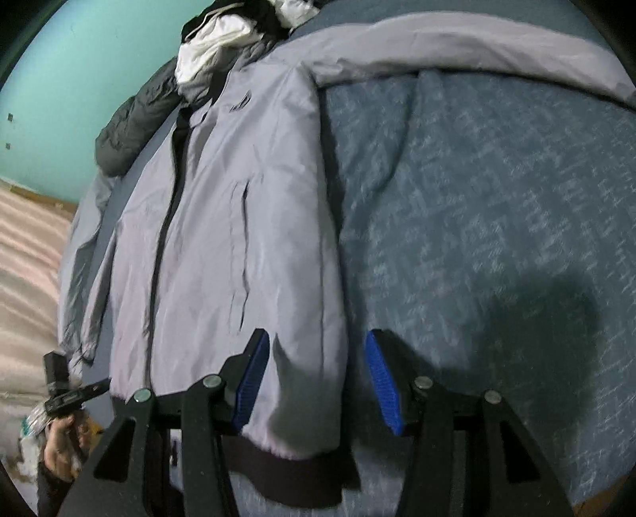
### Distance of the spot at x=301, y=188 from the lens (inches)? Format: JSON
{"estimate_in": 6.0}

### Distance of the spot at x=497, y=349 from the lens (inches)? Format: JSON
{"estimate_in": 3.4}

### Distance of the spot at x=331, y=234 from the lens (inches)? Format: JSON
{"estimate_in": 5.8}

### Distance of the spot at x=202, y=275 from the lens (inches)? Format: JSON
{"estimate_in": 8.1}

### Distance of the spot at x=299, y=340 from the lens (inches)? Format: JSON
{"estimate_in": 4.7}

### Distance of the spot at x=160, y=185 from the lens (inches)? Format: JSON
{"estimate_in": 13.6}

